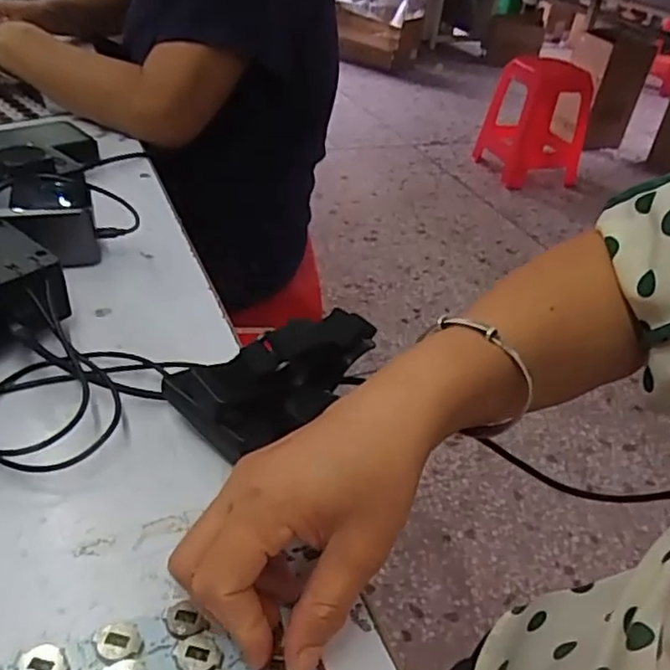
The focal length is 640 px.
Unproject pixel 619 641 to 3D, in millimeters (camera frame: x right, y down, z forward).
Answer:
(138, 148, 302)

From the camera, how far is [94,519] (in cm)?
32.8

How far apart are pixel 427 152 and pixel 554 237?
0.787 meters

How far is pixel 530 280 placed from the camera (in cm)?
35.9

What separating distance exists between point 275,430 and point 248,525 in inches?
4.05

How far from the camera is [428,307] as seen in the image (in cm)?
185.3

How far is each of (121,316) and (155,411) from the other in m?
0.104

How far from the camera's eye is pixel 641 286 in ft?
1.111

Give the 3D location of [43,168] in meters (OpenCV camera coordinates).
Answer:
(-0.252, -0.143, 0.564)

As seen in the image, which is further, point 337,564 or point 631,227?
point 631,227

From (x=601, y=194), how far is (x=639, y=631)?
256.8 centimetres

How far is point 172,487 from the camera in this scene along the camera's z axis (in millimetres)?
349

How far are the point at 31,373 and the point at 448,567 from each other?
3.223 ft

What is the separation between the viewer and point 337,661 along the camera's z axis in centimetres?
28.1

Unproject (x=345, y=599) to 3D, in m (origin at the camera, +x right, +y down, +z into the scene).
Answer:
(0.004, 0.111, 0.263)

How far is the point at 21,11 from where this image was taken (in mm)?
925

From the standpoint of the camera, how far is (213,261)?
2.983ft

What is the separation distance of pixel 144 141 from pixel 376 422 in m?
0.564

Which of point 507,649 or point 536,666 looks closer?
point 536,666

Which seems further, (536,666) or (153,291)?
(153,291)

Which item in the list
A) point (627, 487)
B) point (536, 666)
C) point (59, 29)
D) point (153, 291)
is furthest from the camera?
point (627, 487)

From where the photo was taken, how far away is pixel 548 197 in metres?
2.550

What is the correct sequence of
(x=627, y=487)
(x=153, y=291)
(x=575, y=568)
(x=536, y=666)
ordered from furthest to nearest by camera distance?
(x=627, y=487) > (x=575, y=568) > (x=153, y=291) > (x=536, y=666)
